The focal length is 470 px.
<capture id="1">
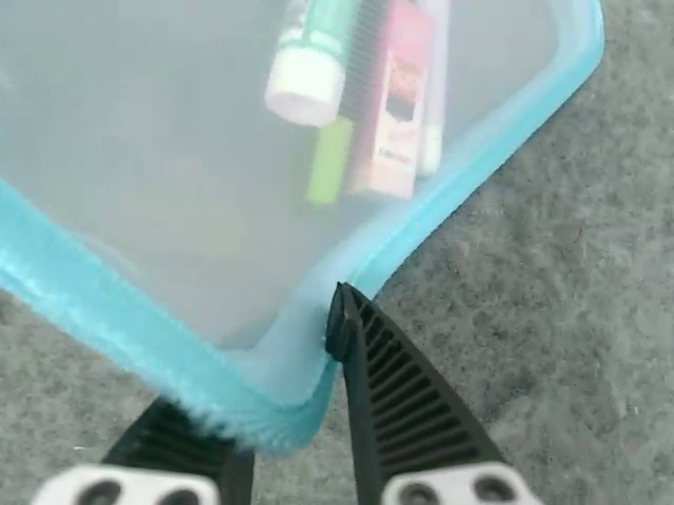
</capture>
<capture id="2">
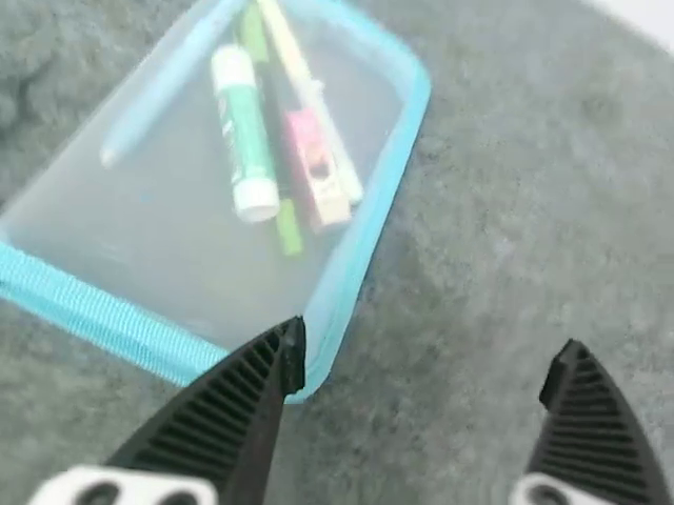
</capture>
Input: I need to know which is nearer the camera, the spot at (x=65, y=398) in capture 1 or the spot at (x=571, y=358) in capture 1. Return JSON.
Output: {"result": "spot at (x=65, y=398) in capture 1"}
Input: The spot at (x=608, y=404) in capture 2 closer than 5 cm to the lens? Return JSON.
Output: {"result": false}
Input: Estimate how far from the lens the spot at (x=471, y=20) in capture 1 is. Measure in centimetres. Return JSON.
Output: {"result_cm": 16.2}
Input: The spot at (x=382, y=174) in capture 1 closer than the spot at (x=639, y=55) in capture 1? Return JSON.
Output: {"result": true}
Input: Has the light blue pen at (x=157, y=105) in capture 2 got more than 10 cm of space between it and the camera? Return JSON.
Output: {"result": true}
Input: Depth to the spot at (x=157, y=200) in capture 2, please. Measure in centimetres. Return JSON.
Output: {"result_cm": 20.3}
